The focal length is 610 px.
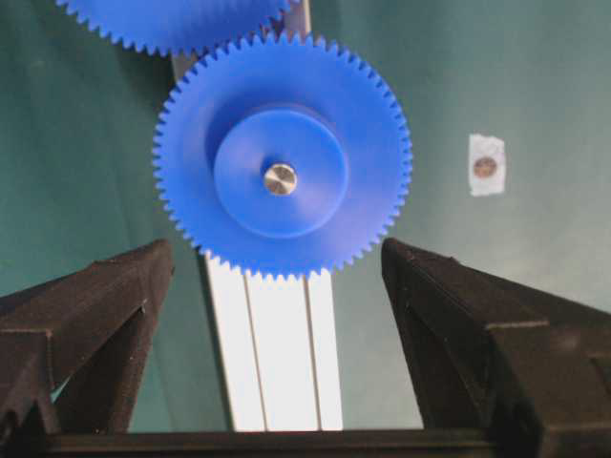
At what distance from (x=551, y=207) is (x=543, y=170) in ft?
0.07

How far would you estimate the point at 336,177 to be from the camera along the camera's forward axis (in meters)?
0.17

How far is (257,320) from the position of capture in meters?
0.34

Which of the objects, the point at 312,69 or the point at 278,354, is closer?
the point at 312,69

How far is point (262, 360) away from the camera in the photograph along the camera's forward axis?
35.7cm

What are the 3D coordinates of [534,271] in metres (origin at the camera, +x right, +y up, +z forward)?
(0.133, -0.026, 0.338)

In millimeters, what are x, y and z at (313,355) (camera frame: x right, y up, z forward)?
(11, -77, 356)

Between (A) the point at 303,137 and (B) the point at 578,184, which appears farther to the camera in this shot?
(B) the point at 578,184

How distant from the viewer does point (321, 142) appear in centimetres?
16.9

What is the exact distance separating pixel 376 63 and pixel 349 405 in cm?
20.8

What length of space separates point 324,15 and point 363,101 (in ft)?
0.40

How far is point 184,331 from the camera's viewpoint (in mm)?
360

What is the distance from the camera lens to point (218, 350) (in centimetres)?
36.5

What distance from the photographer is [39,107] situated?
0.31 meters

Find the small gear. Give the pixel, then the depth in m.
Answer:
(282, 157), 0.170 m

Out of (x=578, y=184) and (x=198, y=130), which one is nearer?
(x=198, y=130)

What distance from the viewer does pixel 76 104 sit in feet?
1.00
